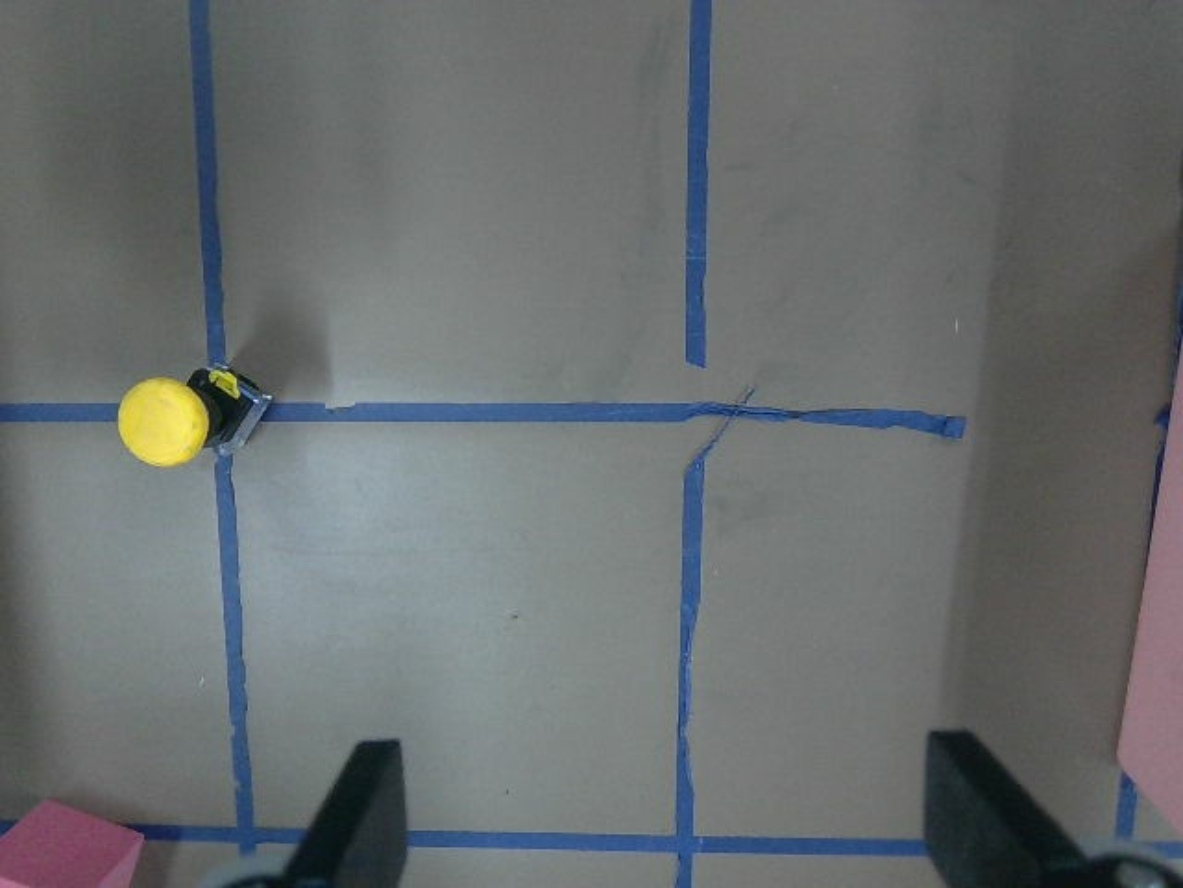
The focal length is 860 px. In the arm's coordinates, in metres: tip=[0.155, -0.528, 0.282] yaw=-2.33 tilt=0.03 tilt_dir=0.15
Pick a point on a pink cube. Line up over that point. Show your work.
Pink cube: at (60, 850)
Spot straight below the gripper: (637, 514)
Offset right in the image ≈ -0.302 m
Offset up in the image ≈ -0.168 m
Image right, in the arm's axes = (cos(yaw), sin(yaw)) = (cos(-2.33), sin(-2.33)) = (-0.688, -0.725)
Image up, in the arm's axes = (-sin(yaw), cos(yaw)) = (0.725, -0.688)
Move = offset right · image right + offset up · image up = -0.302 · (-0.688, -0.725) + (-0.168) · (0.725, -0.688) = (0.086, 0.335) m
Goal = tip + move = (0.155, -0.528) + (0.086, 0.335) = (0.241, -0.193) m
Distance to move = √(0.086² + 0.335²) = 0.346 m
Lined up before the move (within 0.02 m)? 0.346 ≥ 0.02, so no
